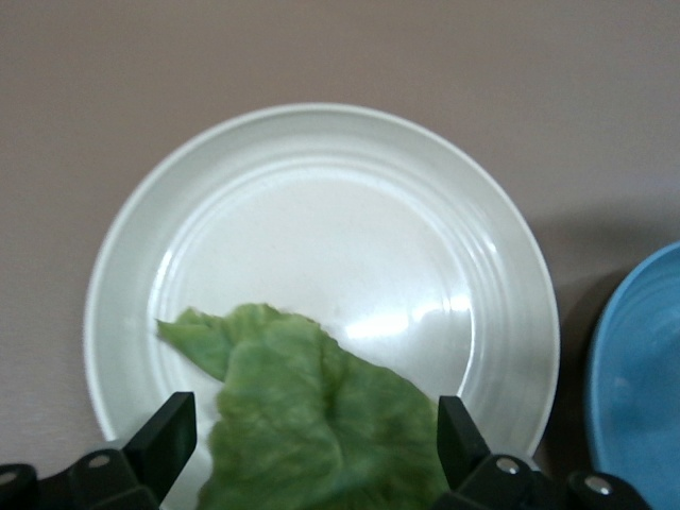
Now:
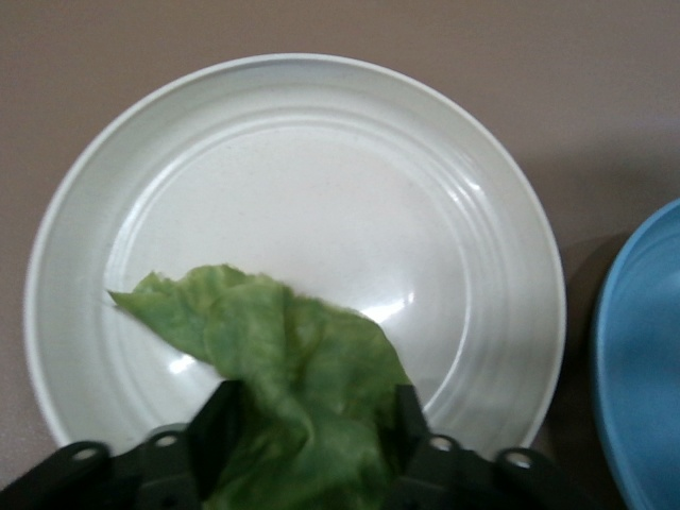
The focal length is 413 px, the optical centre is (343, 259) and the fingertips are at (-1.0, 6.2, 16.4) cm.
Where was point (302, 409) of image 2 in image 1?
[334, 433]
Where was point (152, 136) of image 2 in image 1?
[197, 172]
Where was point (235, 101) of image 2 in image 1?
[271, 142]
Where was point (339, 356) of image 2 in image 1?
[364, 387]
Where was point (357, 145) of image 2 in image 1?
[379, 188]
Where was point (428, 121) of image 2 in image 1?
[445, 172]
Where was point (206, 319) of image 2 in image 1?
[246, 350]
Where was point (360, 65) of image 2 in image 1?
[386, 118]
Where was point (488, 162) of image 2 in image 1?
[497, 211]
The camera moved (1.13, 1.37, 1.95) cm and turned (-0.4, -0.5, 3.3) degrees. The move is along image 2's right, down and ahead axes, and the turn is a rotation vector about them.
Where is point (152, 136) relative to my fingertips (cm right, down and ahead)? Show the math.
Same point in image 1: (197, 172)
Lens distortion: small
With the camera's turn undone = (197, 172) rotated by (0.4, 0.5, -3.3) degrees = (196, 178)
Disparity in x = 196 - 152 = 44 px
Pixels from centre = 196 - 343 = -147 px
Depth = (focal length * move right - pixels from centre * move ahead) / disparity = (413 * 1.13 - (-147) * 1.95) / 44 = (466.69 - (-286.65)) / 44 = 753.34 / 44 = 17.1 cm
Right of the camera = (x - centre x) * depth / focal length = (152 - 343) * 17.1 / 413 = -7.9 cm
Down from the camera = (y - centre y) * depth / focal length = (136 - 259) * 17.1 / 413 = -5.1 cm
From the fingertips = (right, down, depth) - fingertips = (-7.9, -5.1, 17.1) - (-1.0, 6.2, 16.4) = (-6.9, -11.3, 0.7) cm
If I closed now, would that point be between the fingertips? no
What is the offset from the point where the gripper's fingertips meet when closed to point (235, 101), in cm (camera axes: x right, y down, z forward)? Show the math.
Same point in image 1: (271, 142)
Lens distortion: small
With the camera's turn undone = (271, 142) rotated by (0.4, 0.5, -3.3) degrees = (268, 143)
Disparity in y = 143 - 101 = 42 px
Pixels from centre = 143 - 259 = -116 px
Depth = (focal length * move down - pixels from centre * move ahead) / disparity = (413 * 1.37 - (-116) * 1.95) / 42 = (565.81 - (-226.2)) / 42 = 792.01 / 42 = 18.9 cm
Right of the camera = (x - centre x) * depth / focal length = (235 - 343) * 18.9 / 413 = -4.9 cm
Down from the camera = (y - centre y) * depth / focal length = (101 - 259) * 18.9 / 413 = -7.2 cm
From the fingertips = (right, down, depth) - fingertips = (-4.9, -7.2, 18.9) - (-1.0, 6.2, 16.4) = (-3.9, -13.4, 2.5) cm
If I closed now, would that point be between the fingertips? no
